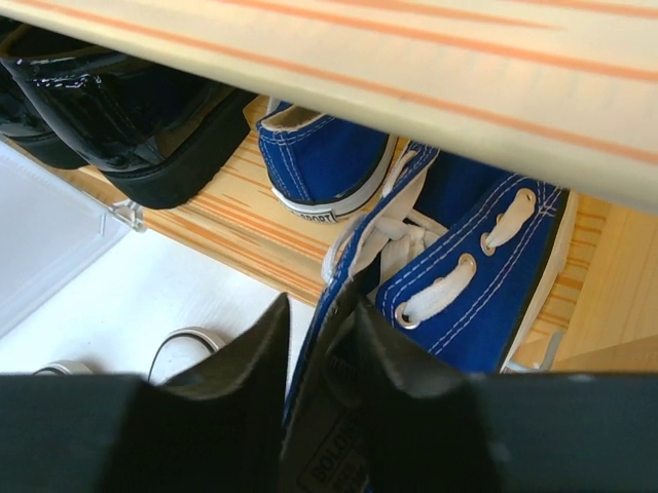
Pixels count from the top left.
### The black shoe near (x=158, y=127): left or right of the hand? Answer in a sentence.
In this image, the black shoe near (x=158, y=127) sits on the gripper's left.

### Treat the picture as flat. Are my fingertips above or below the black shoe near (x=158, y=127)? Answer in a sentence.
In the picture, the fingertips are below the black shoe near (x=158, y=127).

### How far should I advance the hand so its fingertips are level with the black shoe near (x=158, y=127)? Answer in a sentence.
The approach-axis offset between the TCP and the black shoe near (x=158, y=127) is 4.4 inches.

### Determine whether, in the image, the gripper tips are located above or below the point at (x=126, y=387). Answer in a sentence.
The gripper tips appear above the point at (x=126, y=387) in the image.

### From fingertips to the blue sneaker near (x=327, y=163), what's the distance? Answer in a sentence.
The blue sneaker near (x=327, y=163) sits 2.8 inches from the gripper's fingertips.

